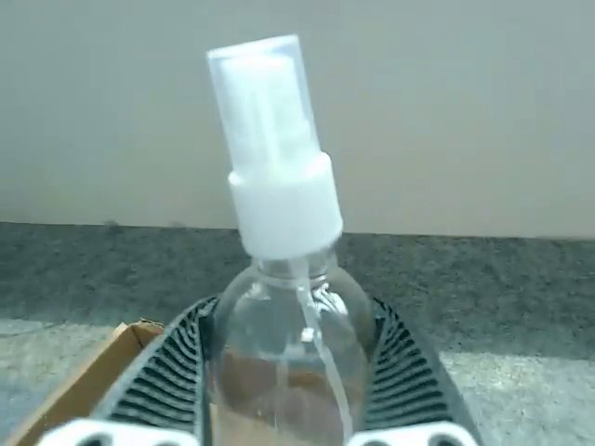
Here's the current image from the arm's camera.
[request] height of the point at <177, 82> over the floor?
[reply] Around 123 millimetres.
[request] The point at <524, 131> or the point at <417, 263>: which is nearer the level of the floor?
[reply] The point at <417, 263>.
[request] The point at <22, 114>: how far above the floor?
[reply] Around 102 millimetres.
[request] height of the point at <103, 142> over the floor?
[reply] Around 78 millimetres.
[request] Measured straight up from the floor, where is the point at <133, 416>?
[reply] Around 136 millimetres.
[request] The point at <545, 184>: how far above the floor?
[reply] Around 46 millimetres.
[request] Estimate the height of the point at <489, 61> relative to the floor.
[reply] Around 130 millimetres.
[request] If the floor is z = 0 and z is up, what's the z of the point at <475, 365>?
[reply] Around 0 millimetres.
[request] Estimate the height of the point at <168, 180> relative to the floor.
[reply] Around 46 millimetres.
